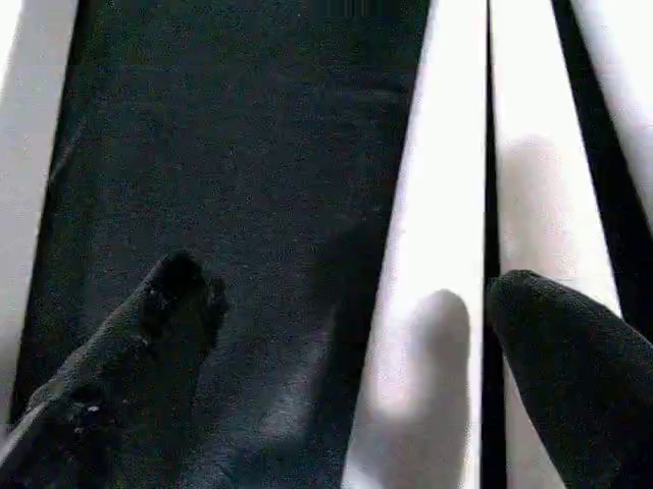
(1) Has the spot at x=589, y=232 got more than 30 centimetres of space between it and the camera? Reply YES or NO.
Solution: NO
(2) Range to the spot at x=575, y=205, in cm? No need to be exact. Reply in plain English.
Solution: Somewhere near 13 centimetres.
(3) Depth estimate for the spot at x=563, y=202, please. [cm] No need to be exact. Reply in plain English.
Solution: I'd say 13 centimetres.
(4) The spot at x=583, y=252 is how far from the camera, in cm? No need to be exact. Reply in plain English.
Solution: I'd say 12 centimetres.
